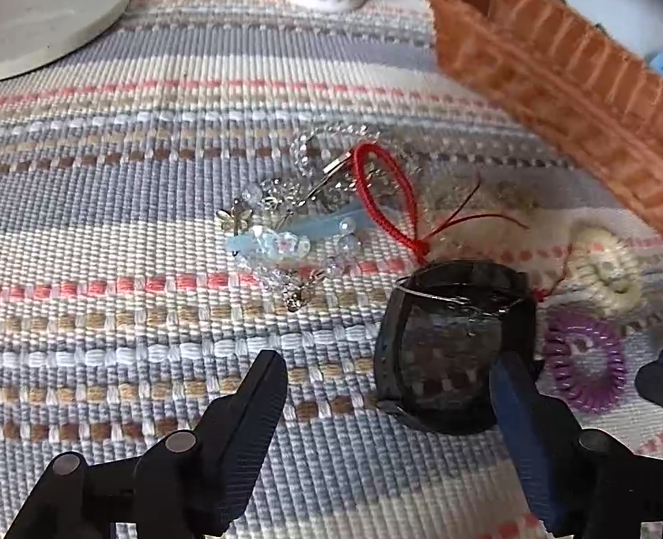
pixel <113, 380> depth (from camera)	13.6 cm.
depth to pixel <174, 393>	13.9 cm.
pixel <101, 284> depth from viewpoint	15.1 cm.
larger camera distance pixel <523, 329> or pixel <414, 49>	Pixel <414, 49>.
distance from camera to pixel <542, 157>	25.4 cm.
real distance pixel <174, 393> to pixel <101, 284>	5.3 cm.
